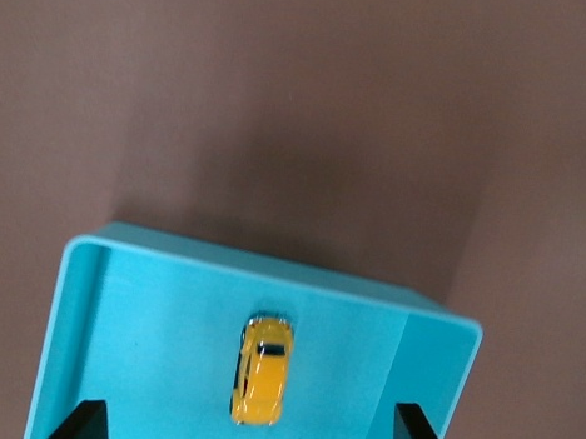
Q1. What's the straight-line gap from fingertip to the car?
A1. 26.9cm

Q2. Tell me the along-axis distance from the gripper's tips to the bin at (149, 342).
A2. 27.0cm

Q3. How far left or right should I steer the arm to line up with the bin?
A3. left 11.1cm

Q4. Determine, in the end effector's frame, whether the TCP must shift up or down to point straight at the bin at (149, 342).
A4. down

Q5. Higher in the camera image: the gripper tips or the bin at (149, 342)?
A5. the bin at (149, 342)

